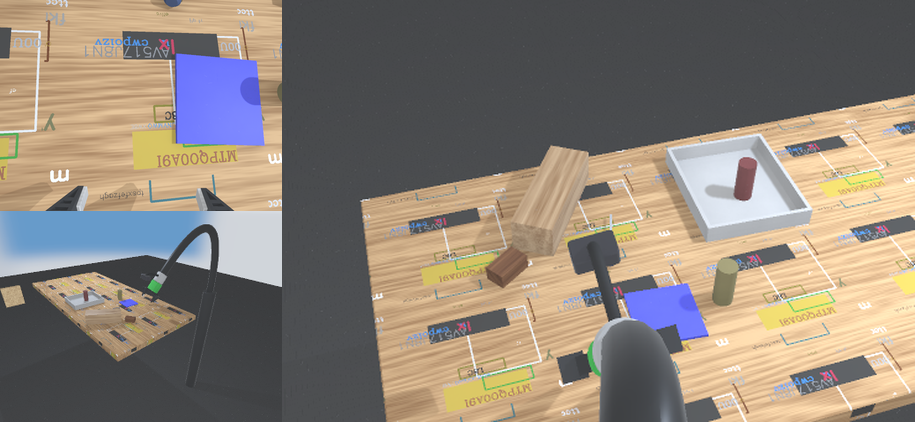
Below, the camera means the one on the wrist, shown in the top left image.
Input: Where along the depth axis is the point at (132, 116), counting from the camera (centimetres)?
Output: 17.3 cm
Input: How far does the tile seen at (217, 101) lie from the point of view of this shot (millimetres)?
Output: 183 mm
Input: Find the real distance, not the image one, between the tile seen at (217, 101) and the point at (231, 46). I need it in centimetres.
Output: 6.7 cm
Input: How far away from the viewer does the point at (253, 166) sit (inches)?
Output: 7.1 in
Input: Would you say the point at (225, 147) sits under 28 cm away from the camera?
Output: yes
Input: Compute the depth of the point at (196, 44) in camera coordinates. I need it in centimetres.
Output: 19.6 cm
